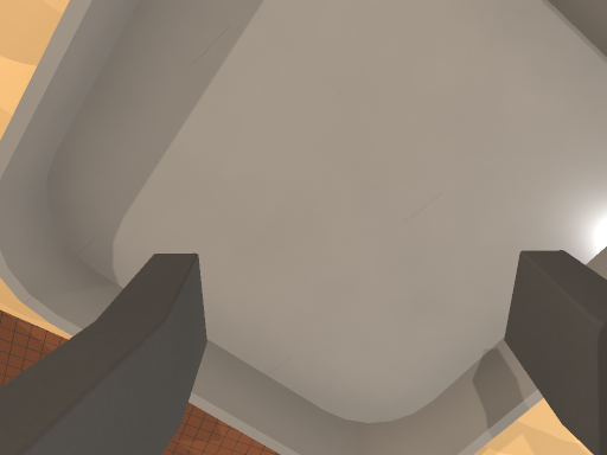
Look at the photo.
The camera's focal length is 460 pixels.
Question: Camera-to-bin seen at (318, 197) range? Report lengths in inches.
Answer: approx. 10.7 inches

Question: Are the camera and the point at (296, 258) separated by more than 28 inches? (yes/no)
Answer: no

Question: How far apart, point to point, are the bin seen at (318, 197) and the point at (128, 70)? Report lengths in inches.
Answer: approx. 4.9 inches

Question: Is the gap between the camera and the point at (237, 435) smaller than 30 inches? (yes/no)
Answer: yes

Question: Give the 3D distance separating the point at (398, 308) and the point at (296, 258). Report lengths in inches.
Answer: approx. 2.9 inches

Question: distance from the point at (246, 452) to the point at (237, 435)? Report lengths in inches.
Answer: approx. 0.7 inches

